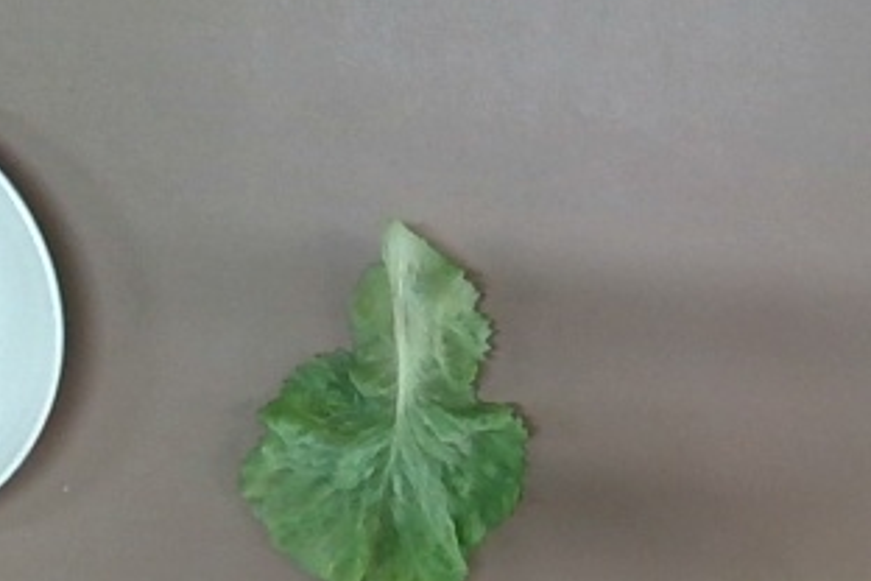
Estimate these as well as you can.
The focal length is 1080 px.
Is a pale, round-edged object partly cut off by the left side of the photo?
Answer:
Yes, it is.
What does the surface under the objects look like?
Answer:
A plain, brownish-grey flat surface
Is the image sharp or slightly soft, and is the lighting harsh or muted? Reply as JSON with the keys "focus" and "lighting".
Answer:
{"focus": "slightly soft", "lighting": "muted"}
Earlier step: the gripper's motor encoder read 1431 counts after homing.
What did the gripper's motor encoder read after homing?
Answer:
The gripper's motor encoder read 1431 counts after homing.
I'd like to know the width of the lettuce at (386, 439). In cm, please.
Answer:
around 11 cm
